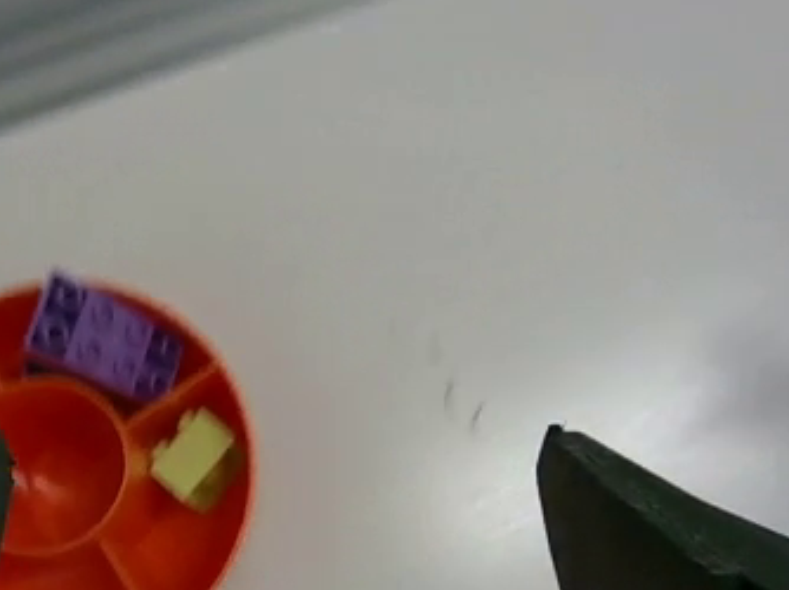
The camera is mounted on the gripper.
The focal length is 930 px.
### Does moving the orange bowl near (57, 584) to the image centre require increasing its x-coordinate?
Yes

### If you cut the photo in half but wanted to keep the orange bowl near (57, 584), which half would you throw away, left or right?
Right

